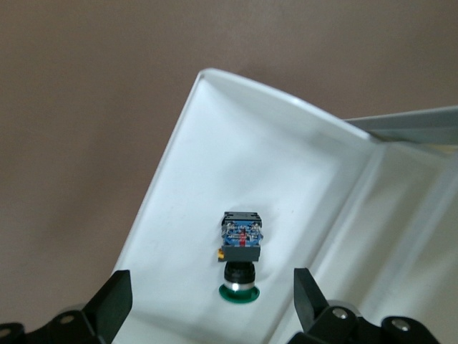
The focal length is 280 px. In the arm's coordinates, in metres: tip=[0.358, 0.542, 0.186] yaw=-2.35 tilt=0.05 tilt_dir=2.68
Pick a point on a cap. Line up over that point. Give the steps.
Cap: at (239, 294)
Going straight down, the gripper lands at: (216, 217)
Gap right in the picture ≈ 0.020 m
Gap up in the picture ≈ -0.069 m
Picture right, in the arm's axes = (cos(yaw), sin(yaw)) = (cos(-2.35), sin(-2.35)) = (-0.703, -0.711)
Picture up, in the arm's axes = (-sin(yaw), cos(yaw)) = (0.711, -0.703)
Move = gap right × picture right + gap up × picture up = 0.020 × (-0.703, -0.711) + (-0.069) × (0.711, -0.703) = (-0.063, 0.034) m
Goal = tip + move = (0.358, 0.542) + (-0.063, 0.034) = (0.295, 0.576) m
Length of the move = √((-0.063)² + 0.034²) = 0.072 m
Lined up already (within 0.02 m)? 0.072 ≥ 0.02, so no
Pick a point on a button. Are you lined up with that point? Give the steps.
Button: at (240, 251)
Going straight down, the gripper lands at: (216, 217)
Gap right in the picture ≈ 0.021 m
Gap up in the picture ≈ -0.021 m
Picture right, in the arm's axes = (cos(yaw), sin(yaw)) = (cos(-2.35), sin(-2.35)) = (-0.703, -0.711)
Picture up, in the arm's axes = (-sin(yaw), cos(yaw)) = (0.711, -0.703)
Move = gap right × picture right + gap up × picture up = 0.021 × (-0.703, -0.711) + (-0.021) × (0.711, -0.703) = (-0.030, 0.000) m
Goal = tip + move = (0.358, 0.542) + (-0.030, 0.000) = (0.328, 0.542) m
Length of the move = √((-0.030)² + 0.000²) = 0.030 m
Lined up (within 0.02 m)? 0.030 ≥ 0.02, so no
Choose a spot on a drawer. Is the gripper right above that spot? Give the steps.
Drawer: at (236, 164)
Going straight down, the gripper lands at: (216, 217)
Gap right in the picture ≈ 0.019 m
Gap up in the picture ≈ 0.051 m
Picture right, in the arm's axes = (cos(yaw), sin(yaw)) = (cos(-2.35), sin(-2.35)) = (-0.703, -0.711)
Picture up, in the arm's axes = (-sin(yaw), cos(yaw)) = (0.711, -0.703)
Move = gap right × picture right + gap up × picture up = 0.019 × (-0.703, -0.711) + 0.051 × (0.711, -0.703) = (0.023, -0.049) m
Goal = tip + move = (0.358, 0.542) + (0.023, -0.049) = (0.381, 0.493) m
Length of the move = √(0.023² + (-0.049)²) = 0.054 m
Lined up (within 0.02 m)? 0.054 ≥ 0.02, so no
